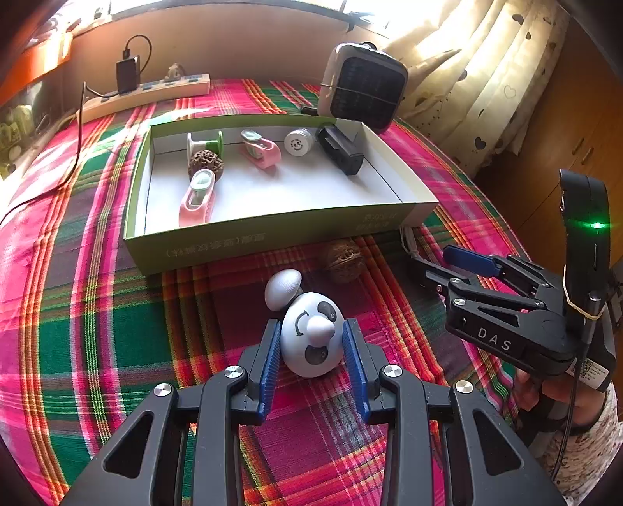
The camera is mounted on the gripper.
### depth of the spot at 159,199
15.5 cm

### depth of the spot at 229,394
6.7 cm

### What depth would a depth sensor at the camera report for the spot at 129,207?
10.5 cm

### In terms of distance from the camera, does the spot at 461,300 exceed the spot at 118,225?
no

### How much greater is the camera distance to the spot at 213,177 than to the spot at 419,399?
9.4 cm

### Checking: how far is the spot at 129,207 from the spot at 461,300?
19.3 cm

